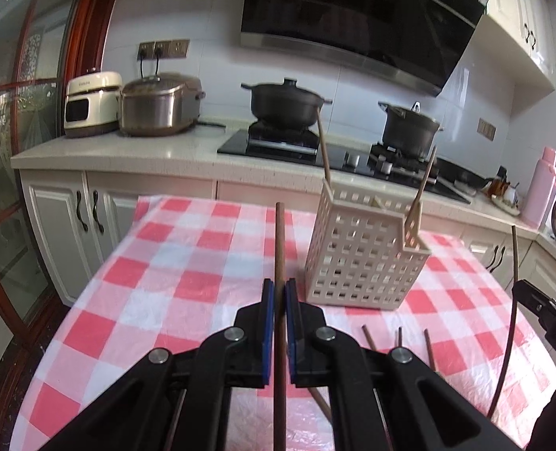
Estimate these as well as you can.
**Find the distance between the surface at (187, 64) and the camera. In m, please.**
Roughly 0.856 m.

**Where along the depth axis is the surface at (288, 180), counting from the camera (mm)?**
Looks like 510 mm.

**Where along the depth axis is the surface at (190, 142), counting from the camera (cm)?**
Maybe 63.9 cm.

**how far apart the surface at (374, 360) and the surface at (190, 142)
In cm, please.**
That's roughly 69.5 cm.

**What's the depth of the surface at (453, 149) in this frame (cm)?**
Depth: 105.5 cm.

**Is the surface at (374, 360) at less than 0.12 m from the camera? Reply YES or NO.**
YES

